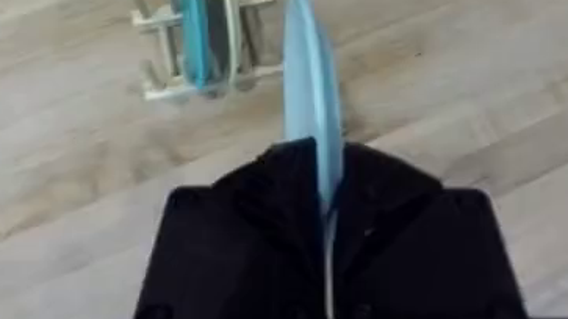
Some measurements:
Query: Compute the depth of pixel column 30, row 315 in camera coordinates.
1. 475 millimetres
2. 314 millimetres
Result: 1.
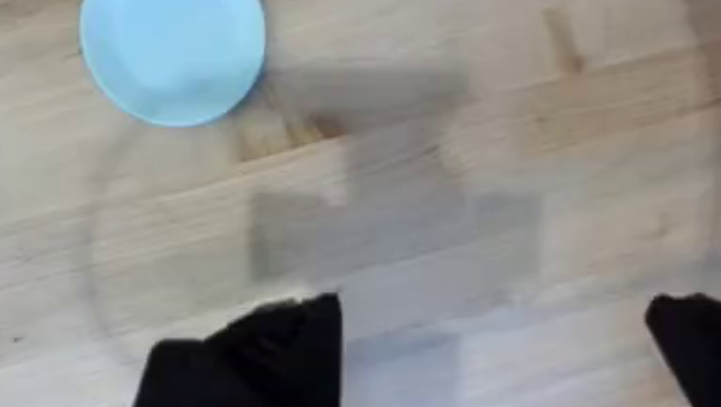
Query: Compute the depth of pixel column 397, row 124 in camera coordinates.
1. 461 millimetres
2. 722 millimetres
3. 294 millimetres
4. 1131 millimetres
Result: 1.
